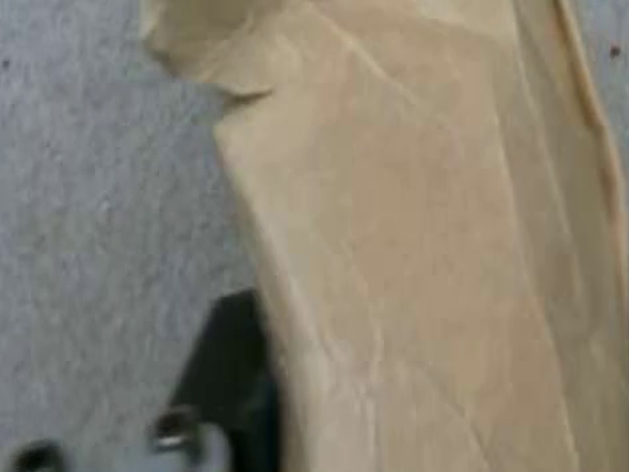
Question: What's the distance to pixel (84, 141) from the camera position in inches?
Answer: The camera is 6 inches from pixel (84, 141).

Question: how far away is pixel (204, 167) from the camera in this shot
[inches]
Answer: I'd say 6 inches.

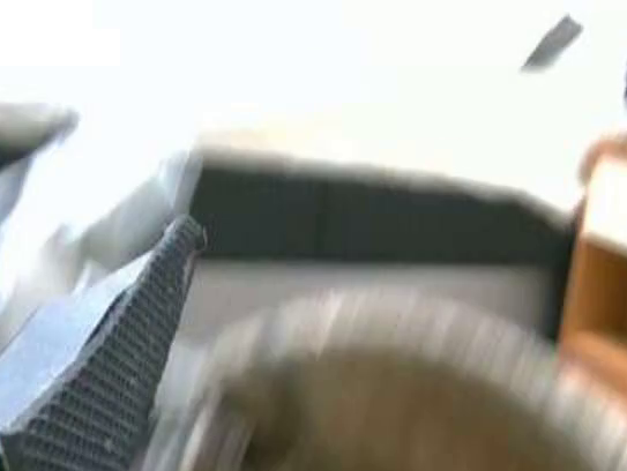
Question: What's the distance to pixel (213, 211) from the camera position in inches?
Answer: The camera is 35 inches from pixel (213, 211).

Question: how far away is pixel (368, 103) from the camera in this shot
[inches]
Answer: I'd say 37 inches.

